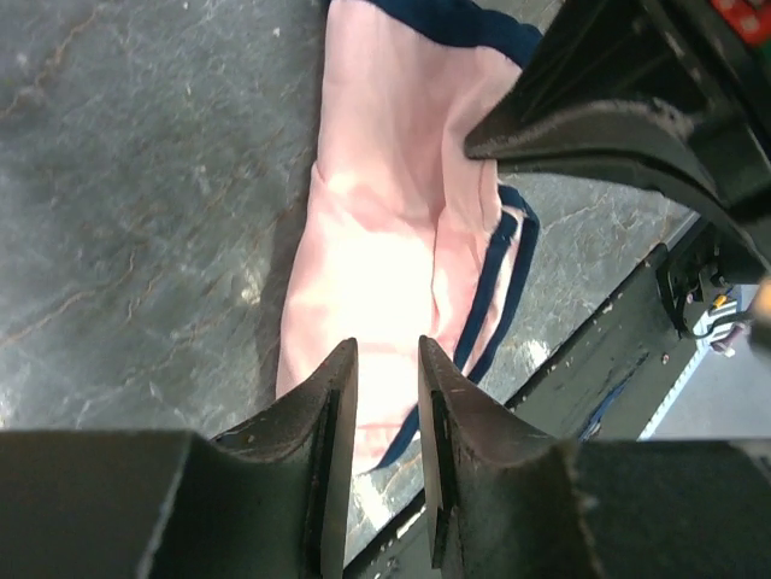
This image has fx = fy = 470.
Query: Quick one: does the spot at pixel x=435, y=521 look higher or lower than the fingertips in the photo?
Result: lower
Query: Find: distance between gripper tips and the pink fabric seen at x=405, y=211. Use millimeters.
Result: 82 mm
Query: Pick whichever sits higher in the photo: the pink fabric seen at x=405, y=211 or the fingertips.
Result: the pink fabric seen at x=405, y=211
